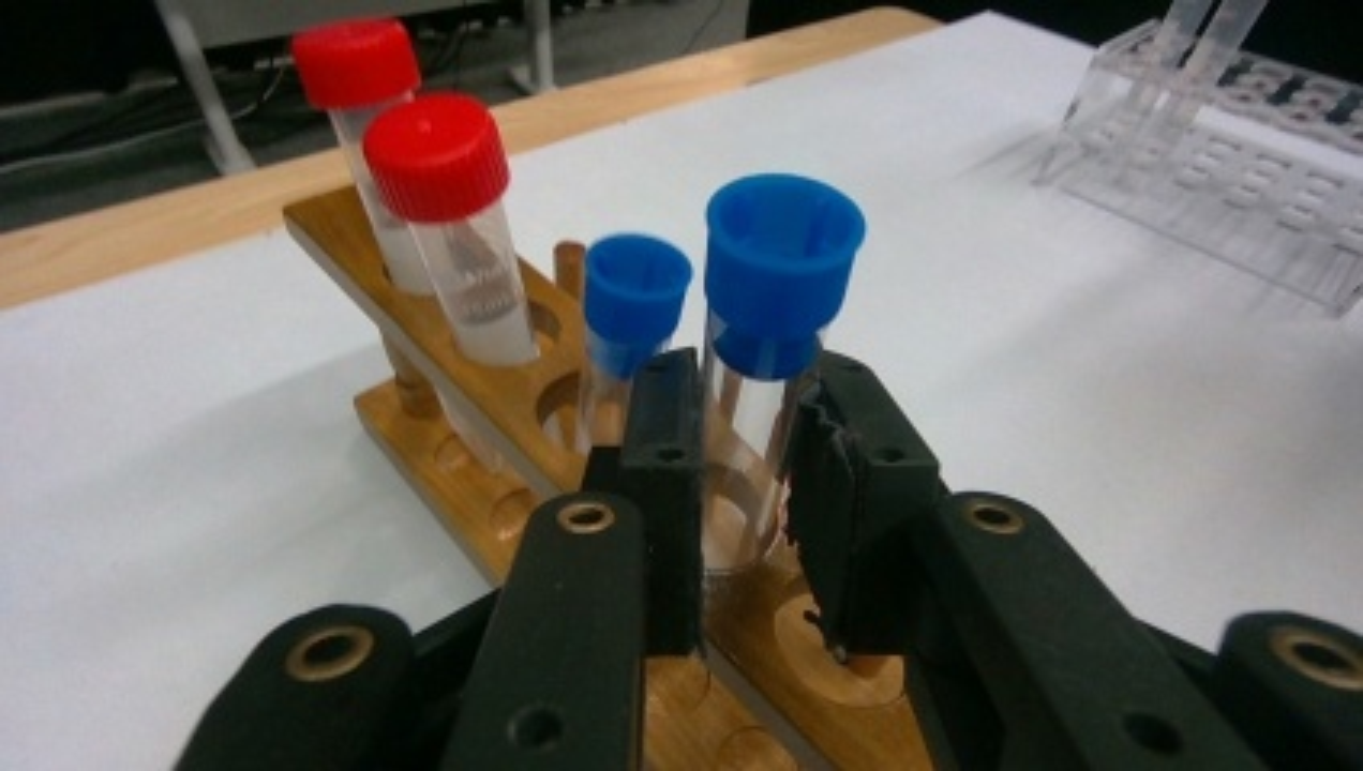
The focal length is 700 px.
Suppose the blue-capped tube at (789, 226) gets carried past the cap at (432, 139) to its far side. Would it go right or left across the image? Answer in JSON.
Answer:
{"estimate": "left"}
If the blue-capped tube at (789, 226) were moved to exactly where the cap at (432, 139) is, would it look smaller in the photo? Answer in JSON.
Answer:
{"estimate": "yes"}
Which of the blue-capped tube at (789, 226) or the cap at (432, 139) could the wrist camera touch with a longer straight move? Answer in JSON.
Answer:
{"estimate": "the cap"}
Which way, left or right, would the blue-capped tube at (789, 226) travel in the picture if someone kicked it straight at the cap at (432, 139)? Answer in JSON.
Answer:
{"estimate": "left"}
